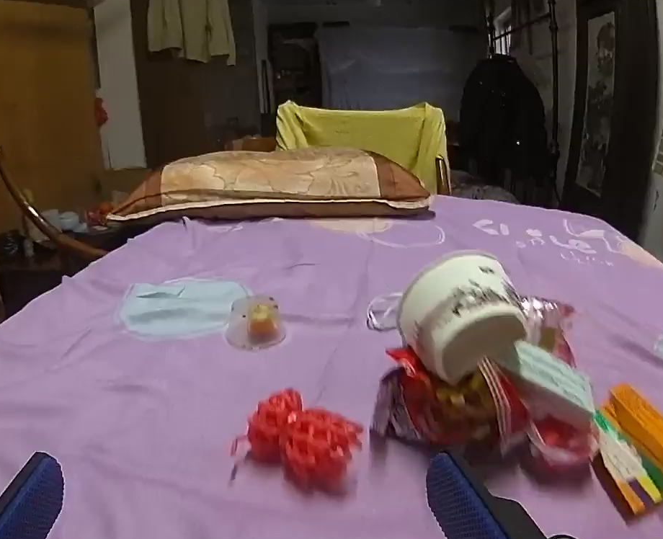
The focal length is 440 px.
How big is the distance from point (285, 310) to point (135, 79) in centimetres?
245.9

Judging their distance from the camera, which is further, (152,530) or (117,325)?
(117,325)

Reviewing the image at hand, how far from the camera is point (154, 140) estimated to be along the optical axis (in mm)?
2441

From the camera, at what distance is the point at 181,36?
2.150 meters

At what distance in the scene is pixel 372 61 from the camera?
489.2cm

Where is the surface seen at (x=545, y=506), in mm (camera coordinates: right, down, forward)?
(139, 135, 221)

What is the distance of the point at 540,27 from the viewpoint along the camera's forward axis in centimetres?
242.7

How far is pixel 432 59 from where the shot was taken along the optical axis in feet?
15.772

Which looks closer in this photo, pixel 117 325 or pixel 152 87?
pixel 117 325

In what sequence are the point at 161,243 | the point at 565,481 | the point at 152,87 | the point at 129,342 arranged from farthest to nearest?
the point at 152,87, the point at 161,243, the point at 129,342, the point at 565,481

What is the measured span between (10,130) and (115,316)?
193.6 centimetres

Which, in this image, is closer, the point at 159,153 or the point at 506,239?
the point at 506,239

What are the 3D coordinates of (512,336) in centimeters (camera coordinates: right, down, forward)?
(10.3, 3.4, 23.4)

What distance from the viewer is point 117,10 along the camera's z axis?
2161mm

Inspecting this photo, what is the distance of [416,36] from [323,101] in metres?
1.423

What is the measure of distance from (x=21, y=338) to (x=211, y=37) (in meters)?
2.295

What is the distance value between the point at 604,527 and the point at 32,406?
426 millimetres

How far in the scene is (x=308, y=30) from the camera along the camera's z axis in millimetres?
4845

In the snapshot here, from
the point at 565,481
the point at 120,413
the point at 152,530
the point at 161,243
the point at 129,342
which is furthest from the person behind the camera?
the point at 161,243

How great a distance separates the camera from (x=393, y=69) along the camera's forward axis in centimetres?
489.6

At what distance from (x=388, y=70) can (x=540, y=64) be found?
8.874ft

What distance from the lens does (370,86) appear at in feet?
16.380

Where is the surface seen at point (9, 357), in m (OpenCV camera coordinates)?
(-0.320, 0.081, 0.352)
